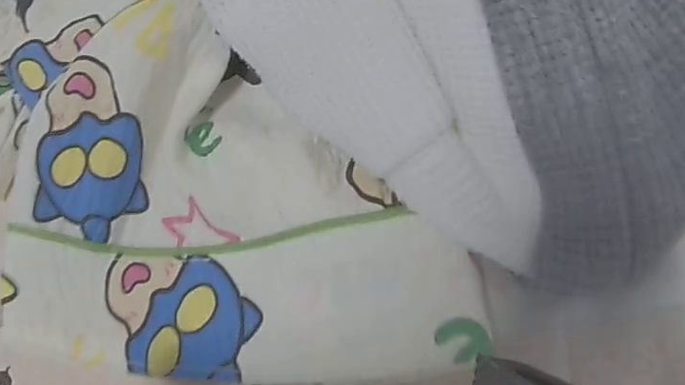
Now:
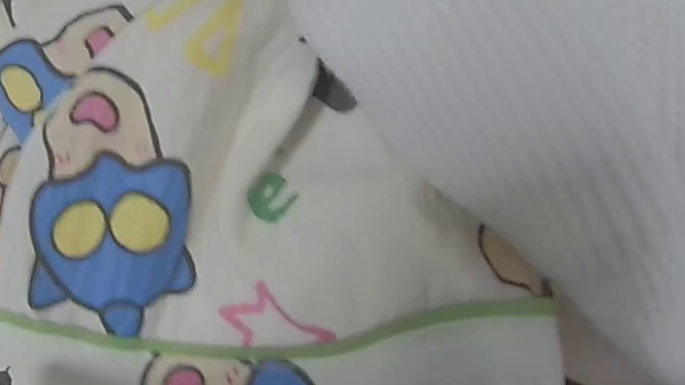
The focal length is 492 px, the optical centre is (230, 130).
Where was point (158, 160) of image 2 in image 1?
[118, 114]
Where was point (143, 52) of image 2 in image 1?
[109, 45]
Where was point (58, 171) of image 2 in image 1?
[55, 126]
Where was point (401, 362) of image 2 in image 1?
[280, 249]
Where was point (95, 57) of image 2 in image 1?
[80, 50]
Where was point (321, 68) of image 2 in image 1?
[233, 53]
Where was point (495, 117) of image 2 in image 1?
[307, 68]
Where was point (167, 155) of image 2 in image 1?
[125, 111]
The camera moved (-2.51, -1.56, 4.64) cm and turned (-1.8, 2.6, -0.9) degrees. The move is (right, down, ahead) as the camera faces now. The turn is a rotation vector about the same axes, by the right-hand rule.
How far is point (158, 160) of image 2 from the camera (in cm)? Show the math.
In image 1: (118, 114)
Lens distortion: small
Without the rotation = (118, 114) rotated by (1.8, -2.6, 0.9) degrees = (94, 96)
Shift in x = 94 - 158 = -64 px
Pixels from centre = 94 - 230 = -136 px
Depth = (focal length * move right - pixels from centre * move ahead) / shift = (492 * (-2.51) - (-136) * 4.64) / (-64) = (-1234.92 - (-631.04)) / (-64) = -603.88 / (-64) = 9.4 cm
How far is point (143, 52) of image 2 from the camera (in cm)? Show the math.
In image 1: (109, 45)
Lens distortion: small
Without the rotation = (109, 45) rotated by (1.8, -2.6, 0.9) degrees = (86, 26)
Shift in x = 86 - 143 = -57 px
Pixels from centre = 86 - 230 = -144 px
Depth = (focal length * move right - pixels from centre * move ahead) / shift = (492 * (-2.51) - (-144) * 4.64) / (-57) = (-1234.92 - (-668.16)) / (-57) = -566.76 / (-57) = 9.9 cm
